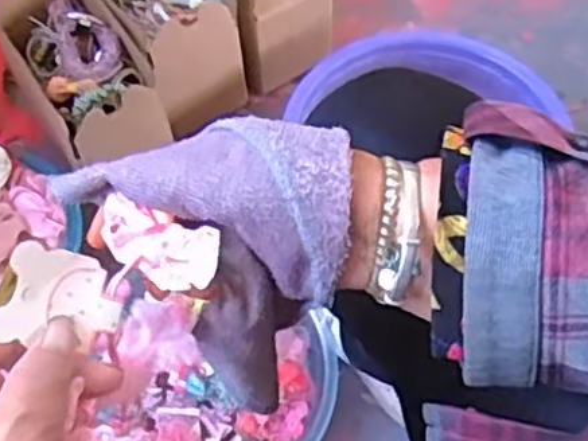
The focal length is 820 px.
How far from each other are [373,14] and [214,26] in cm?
28.6

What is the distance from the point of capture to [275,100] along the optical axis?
3.323 feet

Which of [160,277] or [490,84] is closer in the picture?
[160,277]

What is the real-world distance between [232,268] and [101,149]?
0.468 metres

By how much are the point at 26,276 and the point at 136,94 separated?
50.3 centimetres

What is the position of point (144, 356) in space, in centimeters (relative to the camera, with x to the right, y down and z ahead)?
(-6.6, 6.0, 36.1)

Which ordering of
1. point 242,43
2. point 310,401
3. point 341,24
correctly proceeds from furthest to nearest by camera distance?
point 341,24 > point 242,43 > point 310,401

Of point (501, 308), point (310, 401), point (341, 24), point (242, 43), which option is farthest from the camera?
point (341, 24)

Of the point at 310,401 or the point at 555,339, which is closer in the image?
the point at 555,339

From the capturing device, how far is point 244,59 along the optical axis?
36.65 inches

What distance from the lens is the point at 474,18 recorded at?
42.65 inches

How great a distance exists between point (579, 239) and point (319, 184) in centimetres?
10.2

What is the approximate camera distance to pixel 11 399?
0.925 ft

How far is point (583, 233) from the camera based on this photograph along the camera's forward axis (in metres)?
0.322

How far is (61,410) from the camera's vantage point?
0.290 metres

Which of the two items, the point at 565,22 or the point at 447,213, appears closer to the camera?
the point at 447,213

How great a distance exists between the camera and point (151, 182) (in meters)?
0.342

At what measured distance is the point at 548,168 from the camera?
340mm

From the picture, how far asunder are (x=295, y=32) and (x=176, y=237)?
0.634 metres

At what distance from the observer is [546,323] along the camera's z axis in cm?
33.2

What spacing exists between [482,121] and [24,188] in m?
0.599

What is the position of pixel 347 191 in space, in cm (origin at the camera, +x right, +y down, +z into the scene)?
(2.2, -1.2, 33.3)

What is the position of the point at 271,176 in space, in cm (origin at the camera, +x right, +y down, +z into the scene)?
(-0.9, -1.8, 33.5)
